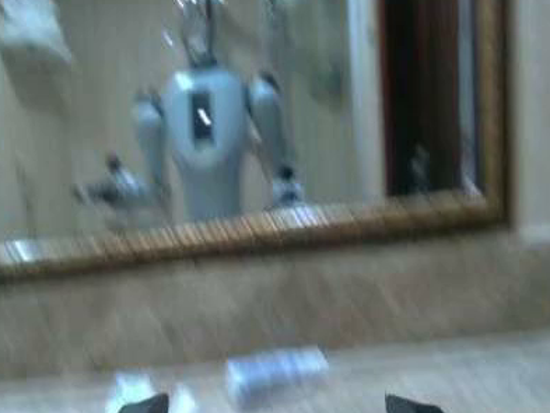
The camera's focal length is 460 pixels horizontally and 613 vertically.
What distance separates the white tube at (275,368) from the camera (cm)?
~62.4 cm
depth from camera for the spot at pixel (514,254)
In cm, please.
~71.0 cm
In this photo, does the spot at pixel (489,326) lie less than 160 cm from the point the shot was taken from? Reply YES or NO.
YES
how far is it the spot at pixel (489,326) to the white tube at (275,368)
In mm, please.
~348 mm
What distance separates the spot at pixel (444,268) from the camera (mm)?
~712 mm
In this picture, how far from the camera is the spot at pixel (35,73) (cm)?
~211.0 cm
